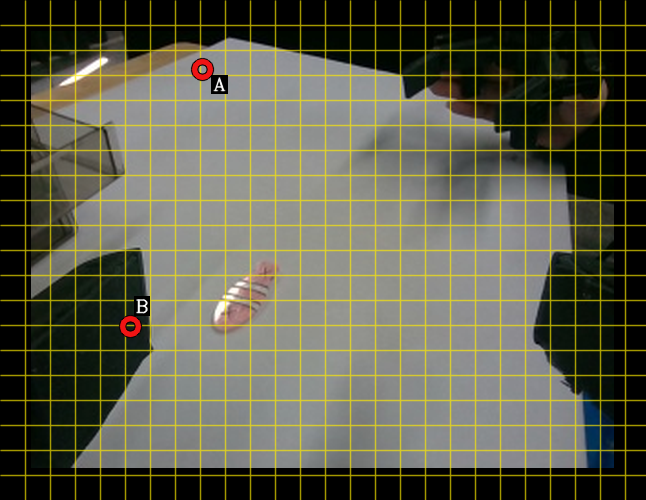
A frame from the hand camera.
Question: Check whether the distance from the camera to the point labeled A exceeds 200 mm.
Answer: Yes.

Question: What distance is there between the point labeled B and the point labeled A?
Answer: 527 mm.

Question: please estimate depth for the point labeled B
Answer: 77 mm.

